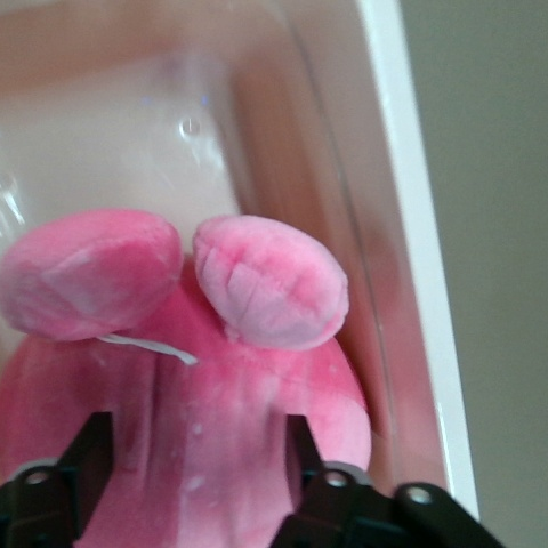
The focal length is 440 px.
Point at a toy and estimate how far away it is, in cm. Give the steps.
Position in the image: (203, 347)
Edge pixels: (2, 378), (355, 378)
Apparent size = 355 - 2 = 353 px
Actual size ≈ 14.3 cm
Depth = focal length * actual size / apparent size = 440 * 14.3 / 353 = 17.8 cm
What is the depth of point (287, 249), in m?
0.163
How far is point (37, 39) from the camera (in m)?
0.238
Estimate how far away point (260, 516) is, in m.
0.156
